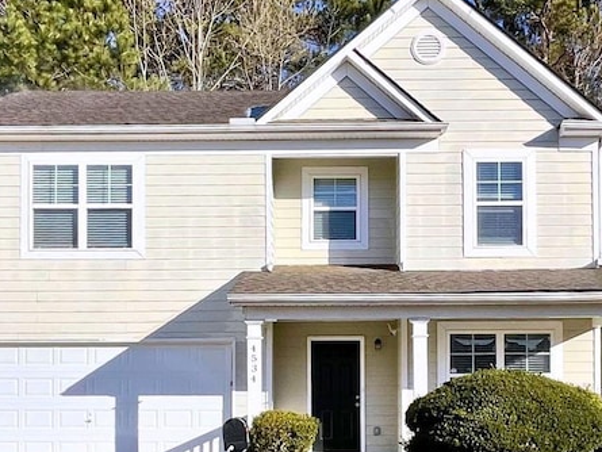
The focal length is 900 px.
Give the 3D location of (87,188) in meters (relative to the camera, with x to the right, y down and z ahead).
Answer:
(-3.43, -0.60, 14.37)

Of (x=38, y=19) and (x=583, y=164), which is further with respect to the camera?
(x=38, y=19)

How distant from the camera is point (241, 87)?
2944cm

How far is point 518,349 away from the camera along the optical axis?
48.3ft

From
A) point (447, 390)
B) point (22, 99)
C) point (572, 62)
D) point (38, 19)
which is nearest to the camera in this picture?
point (447, 390)

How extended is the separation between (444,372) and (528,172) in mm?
3529

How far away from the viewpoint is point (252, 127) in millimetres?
14380

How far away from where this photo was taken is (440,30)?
1506 cm

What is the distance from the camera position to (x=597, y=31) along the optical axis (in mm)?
28083

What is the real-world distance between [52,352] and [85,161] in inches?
122

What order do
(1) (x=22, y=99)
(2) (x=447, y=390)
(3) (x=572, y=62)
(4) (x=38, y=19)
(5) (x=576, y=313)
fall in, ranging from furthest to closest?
(3) (x=572, y=62), (4) (x=38, y=19), (1) (x=22, y=99), (5) (x=576, y=313), (2) (x=447, y=390)

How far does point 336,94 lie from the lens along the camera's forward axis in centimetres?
1473

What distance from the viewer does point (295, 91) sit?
47.8 ft

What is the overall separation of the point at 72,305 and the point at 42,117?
3216 mm

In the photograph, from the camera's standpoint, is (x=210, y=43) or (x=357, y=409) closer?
(x=357, y=409)

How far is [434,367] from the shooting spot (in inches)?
578

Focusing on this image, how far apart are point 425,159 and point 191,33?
16302 mm

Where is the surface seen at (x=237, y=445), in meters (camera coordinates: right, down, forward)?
(-0.57, 1.98, 8.08)

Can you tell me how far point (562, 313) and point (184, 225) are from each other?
595cm

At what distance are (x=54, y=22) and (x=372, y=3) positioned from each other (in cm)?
1085

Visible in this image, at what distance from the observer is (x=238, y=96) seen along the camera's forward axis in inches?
671

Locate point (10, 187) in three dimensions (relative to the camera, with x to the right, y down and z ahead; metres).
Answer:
(-4.69, -0.62, 14.41)
